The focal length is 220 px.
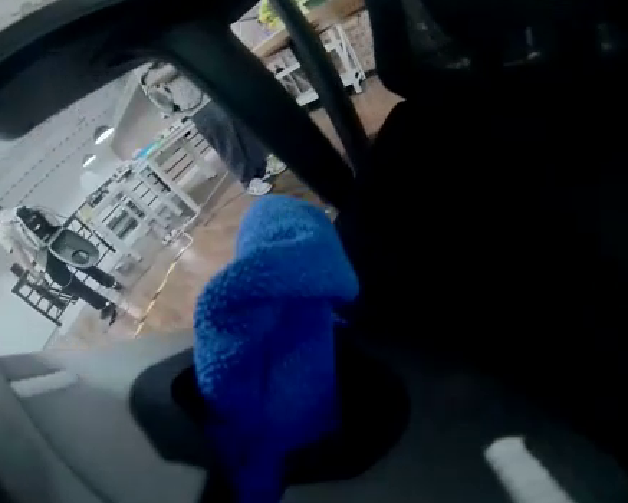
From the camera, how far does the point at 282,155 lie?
16.7 cm

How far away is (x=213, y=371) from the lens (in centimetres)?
6.3

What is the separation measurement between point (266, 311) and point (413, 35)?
1.093 feet

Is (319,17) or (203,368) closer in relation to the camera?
(203,368)

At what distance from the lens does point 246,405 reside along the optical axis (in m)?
0.065

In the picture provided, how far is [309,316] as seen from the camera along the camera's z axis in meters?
0.075

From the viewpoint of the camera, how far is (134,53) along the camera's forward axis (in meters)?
0.068

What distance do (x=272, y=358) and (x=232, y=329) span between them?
0.055 ft

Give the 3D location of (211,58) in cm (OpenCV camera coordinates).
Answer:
(-6.3, -12.5, 9.7)

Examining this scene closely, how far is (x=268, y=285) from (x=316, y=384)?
0.131ft

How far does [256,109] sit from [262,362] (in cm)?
15.7

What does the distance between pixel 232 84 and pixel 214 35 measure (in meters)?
0.037

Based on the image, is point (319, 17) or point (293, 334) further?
point (319, 17)

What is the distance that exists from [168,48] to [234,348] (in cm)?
16.5

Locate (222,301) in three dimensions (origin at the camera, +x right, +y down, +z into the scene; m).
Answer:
(-0.028, 0.016, 0.064)

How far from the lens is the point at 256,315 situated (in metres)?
0.067

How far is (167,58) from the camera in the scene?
0.082 metres

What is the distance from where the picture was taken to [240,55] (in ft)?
0.356

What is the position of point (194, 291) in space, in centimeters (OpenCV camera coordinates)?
(-66.9, 24.8, 113.7)

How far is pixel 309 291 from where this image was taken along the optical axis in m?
0.074
